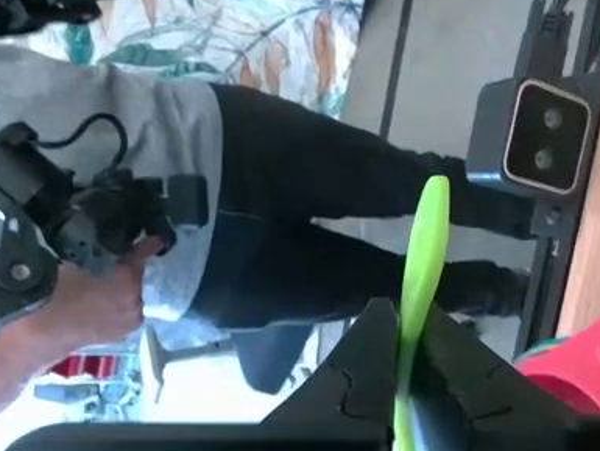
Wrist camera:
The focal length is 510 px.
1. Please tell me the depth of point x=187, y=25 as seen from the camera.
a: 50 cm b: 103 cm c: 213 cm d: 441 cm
c
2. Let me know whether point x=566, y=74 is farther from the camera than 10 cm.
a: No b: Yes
b
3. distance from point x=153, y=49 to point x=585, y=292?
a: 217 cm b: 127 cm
a
